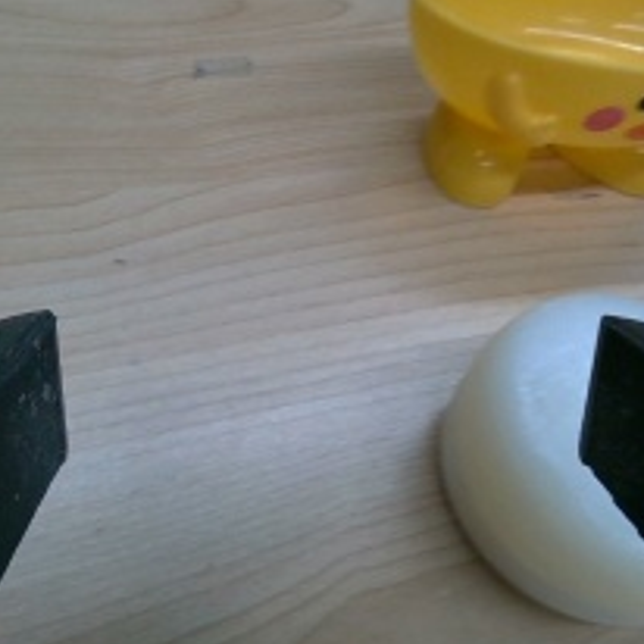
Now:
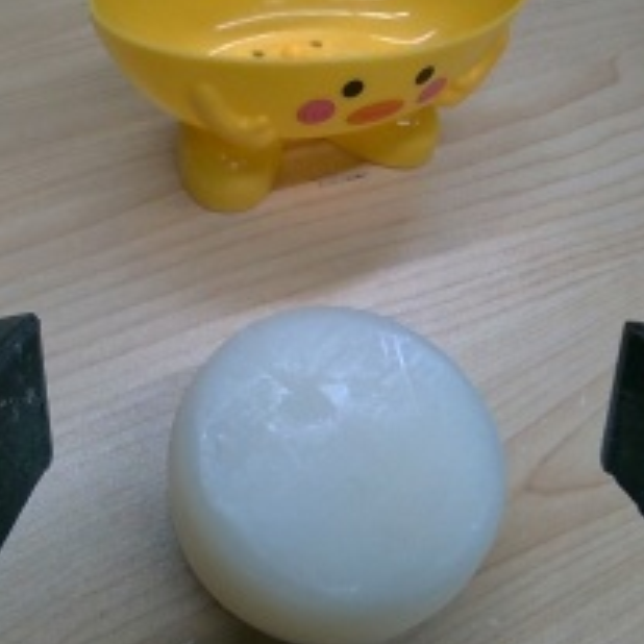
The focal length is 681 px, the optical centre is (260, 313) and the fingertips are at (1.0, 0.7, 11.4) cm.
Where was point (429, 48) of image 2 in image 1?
out of view
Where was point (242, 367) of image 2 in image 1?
[551, 335]
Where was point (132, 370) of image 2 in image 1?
[389, 333]
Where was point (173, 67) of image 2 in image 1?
[487, 53]
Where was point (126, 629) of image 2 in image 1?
[390, 567]
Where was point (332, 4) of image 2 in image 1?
[614, 31]
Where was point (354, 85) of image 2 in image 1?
out of view
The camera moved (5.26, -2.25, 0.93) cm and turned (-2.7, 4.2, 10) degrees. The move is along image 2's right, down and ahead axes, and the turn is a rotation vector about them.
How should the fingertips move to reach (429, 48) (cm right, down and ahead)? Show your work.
In image 1: out of view, so can't triangulate
Depth by eye ≈ 16.9 cm
Right of the camera = (x - centre x) · depth / focal length = (429 - 260) · 16.9 / 681 = 4.2 cm
Down from the camera = (y - centre y) · depth / focal length = (48 - 313) · 16.9 / 681 = -6.6 cm
Offset = (right, down, depth) - fingertips = (4.2, -6.6, 16.9) - (1.0, 0.7, 11.4) = (3.2, -7.3, 5.5) cm
Is that point where the fingertips would close? no
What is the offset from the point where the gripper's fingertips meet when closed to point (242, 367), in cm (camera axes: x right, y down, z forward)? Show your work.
In image 1: (551, 335)
Lens distortion: small
With the camera's turn undone = (551, 335) rotated by (2.7, -4.2, -10) degrees = (491, 258)
Shift in x = 491 - 242 = 249 px
Pixels from centre = 491 - 260 = 231 px
Depth = (focal length · move right - pixels from centre · move ahead) / shift = (681 · 5.26 - 231 · 0.93) / 249 = (3582.06 - 214.83) / 249 = 3367.23 / 249 = 13.5 cm
Right of the camera = (x - centre x) · depth / focal length = (242 - 260) · 13.5 / 681 = -0.4 cm
Down from the camera = (y - centre y) · depth / focal length = (367 - 313) · 13.5 / 681 = 1.1 cm
Offset = (right, down, depth) - fingertips = (-0.4, 1.1, 13.5) - (1.0, 0.7, 11.4) = (-1.4, 0.4, 2.1) cm
Is that point where the fingertips would close? no
